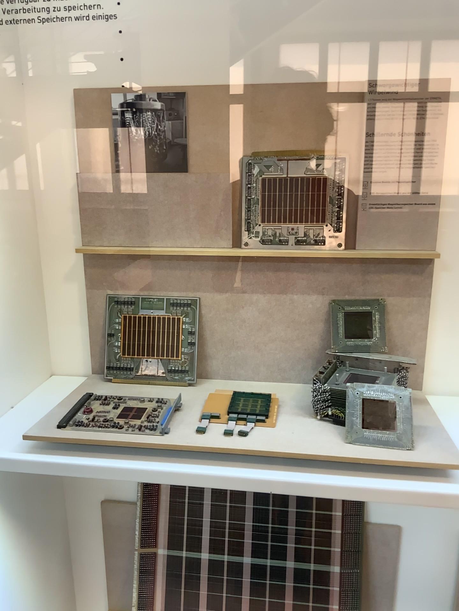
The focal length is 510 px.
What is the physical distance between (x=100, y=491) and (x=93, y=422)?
1.48ft

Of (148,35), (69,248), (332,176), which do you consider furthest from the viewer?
(69,248)

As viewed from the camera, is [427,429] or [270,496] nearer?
[427,429]

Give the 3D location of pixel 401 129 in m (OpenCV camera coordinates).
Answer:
(0.31, -0.31, 0.92)

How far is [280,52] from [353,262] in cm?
42

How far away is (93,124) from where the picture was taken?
104 cm

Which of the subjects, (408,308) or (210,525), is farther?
(210,525)

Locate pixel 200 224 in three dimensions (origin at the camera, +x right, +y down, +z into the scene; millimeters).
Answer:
(-55, -149, 1021)

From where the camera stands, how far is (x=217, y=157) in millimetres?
1024

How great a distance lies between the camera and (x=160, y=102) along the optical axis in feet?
3.29

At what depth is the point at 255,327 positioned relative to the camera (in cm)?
103

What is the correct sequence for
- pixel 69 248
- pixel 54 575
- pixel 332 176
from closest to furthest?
pixel 332 176 → pixel 69 248 → pixel 54 575

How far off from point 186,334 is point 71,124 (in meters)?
0.52

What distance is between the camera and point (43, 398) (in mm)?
1055

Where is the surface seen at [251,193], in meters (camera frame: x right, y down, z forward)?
(0.04, -0.19, 0.93)

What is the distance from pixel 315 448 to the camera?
82cm

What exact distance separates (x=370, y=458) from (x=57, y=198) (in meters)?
0.83

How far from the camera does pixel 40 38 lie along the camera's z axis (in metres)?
1.03

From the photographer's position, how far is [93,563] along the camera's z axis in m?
1.30

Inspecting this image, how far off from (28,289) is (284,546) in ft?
2.67

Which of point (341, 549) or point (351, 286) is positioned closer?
point (351, 286)

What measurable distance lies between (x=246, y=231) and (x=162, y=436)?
39 cm

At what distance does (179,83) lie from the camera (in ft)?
3.32
